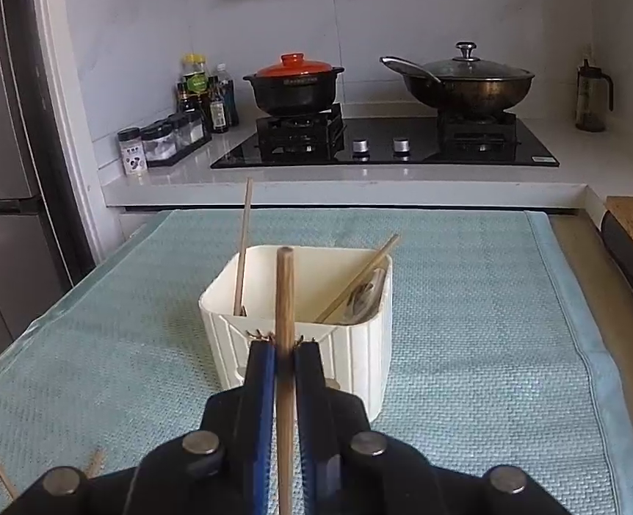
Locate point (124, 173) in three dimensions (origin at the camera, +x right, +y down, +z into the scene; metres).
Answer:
(-0.470, -0.205, 1.025)

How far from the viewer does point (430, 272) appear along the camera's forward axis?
0.642 meters

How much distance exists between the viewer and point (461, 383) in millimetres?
438

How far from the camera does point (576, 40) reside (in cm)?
105.7

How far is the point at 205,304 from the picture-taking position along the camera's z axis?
40.0 centimetres

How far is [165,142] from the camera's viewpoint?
1.048 metres

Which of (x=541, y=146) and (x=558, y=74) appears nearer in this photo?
(x=541, y=146)

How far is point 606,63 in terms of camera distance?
968 millimetres

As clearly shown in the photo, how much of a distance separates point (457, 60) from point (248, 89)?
2.274 ft

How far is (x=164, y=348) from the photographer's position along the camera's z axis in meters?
0.535

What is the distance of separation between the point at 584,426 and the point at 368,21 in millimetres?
1190

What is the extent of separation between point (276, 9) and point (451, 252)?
97.4 cm

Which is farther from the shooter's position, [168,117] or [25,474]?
[168,117]

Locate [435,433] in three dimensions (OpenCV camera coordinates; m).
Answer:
(0.113, 0.164, 0.390)

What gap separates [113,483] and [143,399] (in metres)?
0.434

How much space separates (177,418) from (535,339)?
412mm

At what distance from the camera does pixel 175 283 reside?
0.676m

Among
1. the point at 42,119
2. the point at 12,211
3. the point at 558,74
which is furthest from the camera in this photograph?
the point at 558,74

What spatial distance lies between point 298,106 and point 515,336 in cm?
76.4

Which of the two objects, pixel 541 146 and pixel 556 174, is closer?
pixel 556 174

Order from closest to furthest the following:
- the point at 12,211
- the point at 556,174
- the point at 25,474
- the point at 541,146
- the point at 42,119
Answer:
the point at 25,474
the point at 556,174
the point at 42,119
the point at 541,146
the point at 12,211

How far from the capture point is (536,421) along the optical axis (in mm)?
383

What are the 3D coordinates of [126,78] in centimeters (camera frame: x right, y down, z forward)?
(-48.4, -46.0, 102.2)
